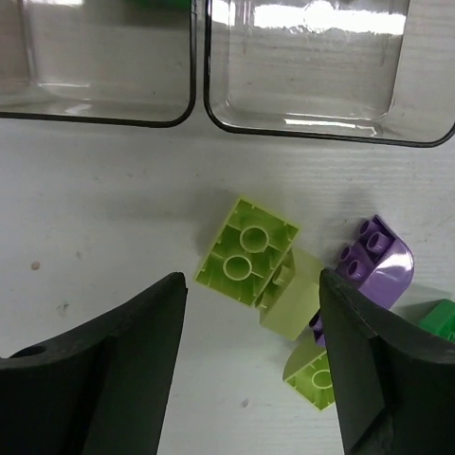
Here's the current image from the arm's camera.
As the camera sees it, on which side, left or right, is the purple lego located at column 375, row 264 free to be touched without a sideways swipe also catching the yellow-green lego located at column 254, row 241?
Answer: right
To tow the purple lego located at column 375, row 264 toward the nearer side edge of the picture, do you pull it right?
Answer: yes
